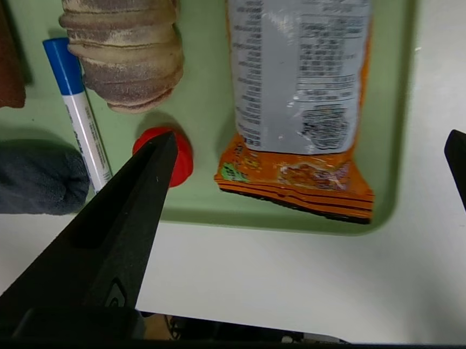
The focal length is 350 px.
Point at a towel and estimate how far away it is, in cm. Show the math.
Position in the image: (11, 178)
Opposite edges: (9, 213), (11, 142)
Apparent size = √((11 − 9)² + (213 − 142)²) = 71 px
True size ≈ 5.5 cm
Distance from the camera = focal length × true size ÷ apparent size = 350 × 5.5 ÷ 71 = 27.1 cm
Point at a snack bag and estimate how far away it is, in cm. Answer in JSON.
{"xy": [297, 0], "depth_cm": 16.6}
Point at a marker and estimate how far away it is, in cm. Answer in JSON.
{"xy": [64, 62], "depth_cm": 24.2}
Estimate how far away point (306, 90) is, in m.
0.188
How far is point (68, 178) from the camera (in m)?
0.283
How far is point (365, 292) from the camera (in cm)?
30.6
